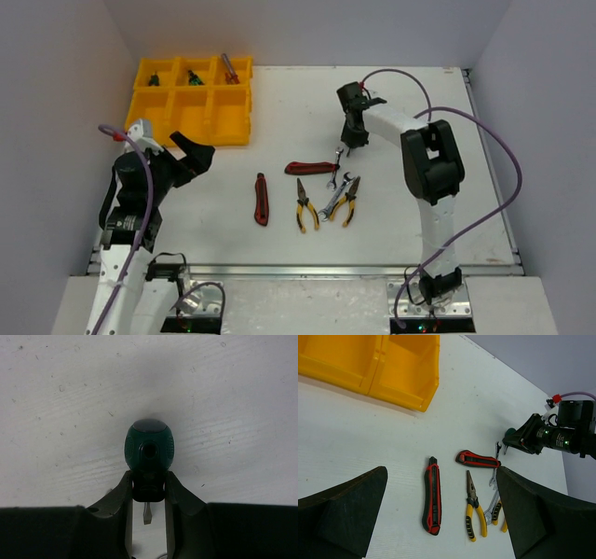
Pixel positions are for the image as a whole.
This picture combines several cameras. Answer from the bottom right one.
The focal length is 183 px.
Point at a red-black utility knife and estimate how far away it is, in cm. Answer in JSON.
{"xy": [432, 495], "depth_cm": 37.3}
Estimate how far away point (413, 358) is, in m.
0.438
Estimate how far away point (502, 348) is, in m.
0.634
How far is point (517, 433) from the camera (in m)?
0.528
